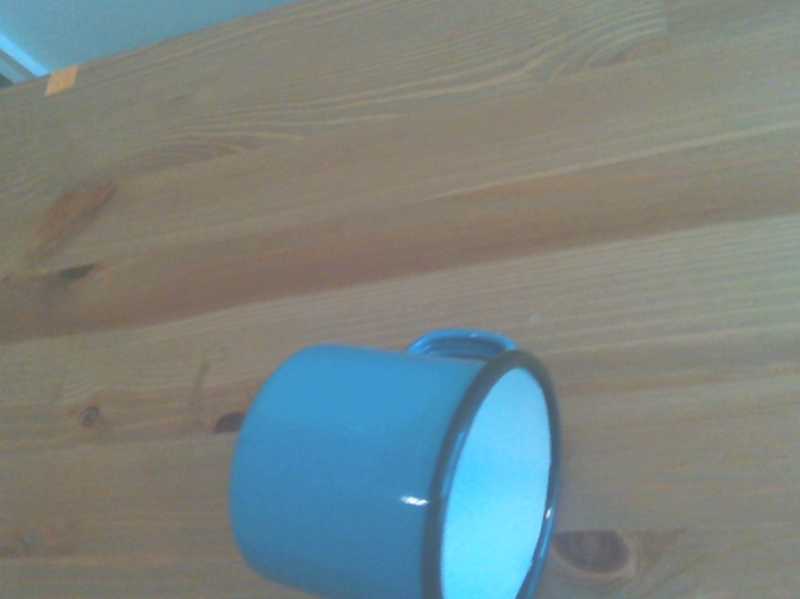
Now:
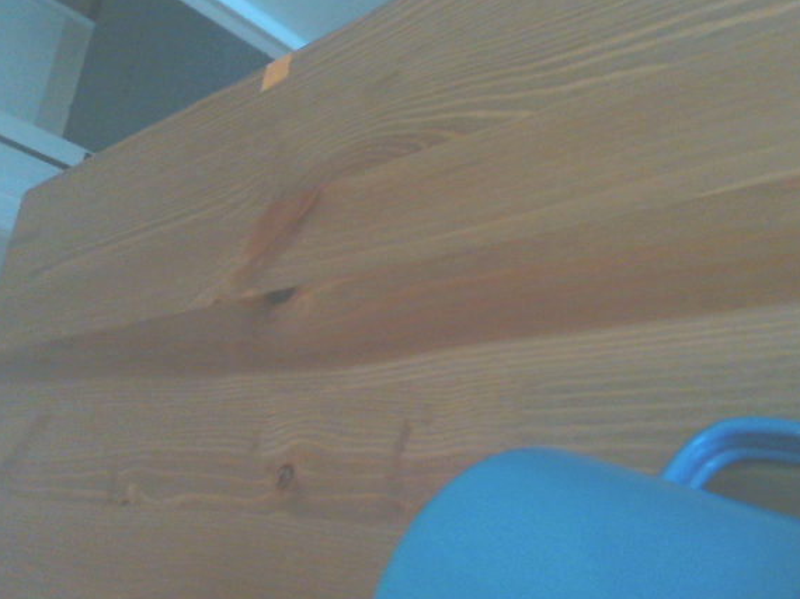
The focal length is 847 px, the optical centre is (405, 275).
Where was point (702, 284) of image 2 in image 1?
[423, 256]
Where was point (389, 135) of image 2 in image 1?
[181, 144]
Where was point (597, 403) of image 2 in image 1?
[354, 335]
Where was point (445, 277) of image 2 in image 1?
[236, 254]
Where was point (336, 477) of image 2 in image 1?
[141, 410]
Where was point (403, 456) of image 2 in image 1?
[203, 387]
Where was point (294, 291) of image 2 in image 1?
[91, 267]
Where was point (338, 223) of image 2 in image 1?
[135, 212]
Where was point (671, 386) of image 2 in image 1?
[404, 321]
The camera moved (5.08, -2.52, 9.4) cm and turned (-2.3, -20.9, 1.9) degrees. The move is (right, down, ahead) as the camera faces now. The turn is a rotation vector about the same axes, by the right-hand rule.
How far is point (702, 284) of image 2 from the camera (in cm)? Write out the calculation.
Same point in image 1: (423, 256)
Lens distortion: small
With the camera's turn undone = (423, 256) rotated by (2.3, 20.9, -1.9) degrees = (748, 213)
Shift in y = 213 - 284 = -71 px
Pixels from centre = 213 - 275 = -62 px
Depth = (focal length * move down - pixels from centre * move ahead) / shift = (847 * (-2.52) - (-62) * 9.4) / (-71) = (-2134.44 - (-582.8)) / (-71) = -1551.64 / (-71) = 21.9 cm
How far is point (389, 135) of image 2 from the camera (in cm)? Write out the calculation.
Same point in image 1: (181, 144)
Lens distortion: small
With the camera's turn undone = (181, 144) rotated by (2.3, 20.9, -1.9) degrees = (490, 115)
Shift in x = 490 - 389 = 101 px
Pixels from centre = 490 - 405 = 85 px
Depth = (focal length * move right - pixels from centre * move ahead) / shift = (847 * 5.08 - 85 * 9.4) / 101 = (4302.76 - 799) / 101 = 3503.76 / 101 = 34.7 cm
